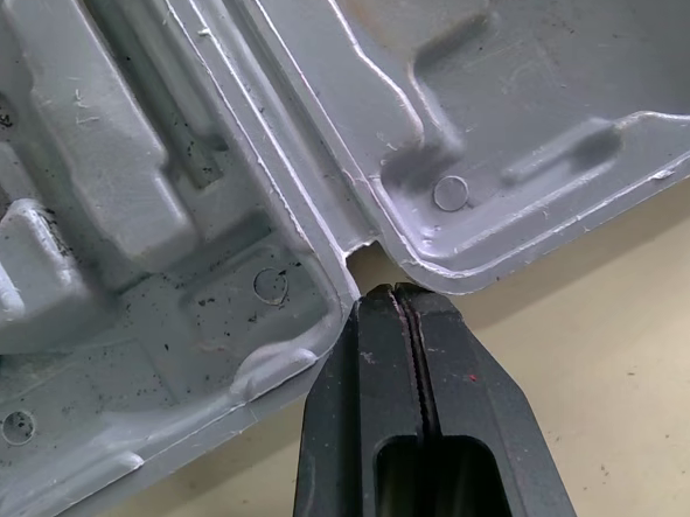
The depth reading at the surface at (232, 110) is 0.09 m.
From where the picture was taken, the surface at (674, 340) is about 0.10 m away.
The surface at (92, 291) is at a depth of 0.11 m.
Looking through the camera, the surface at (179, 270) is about 0.10 m away.
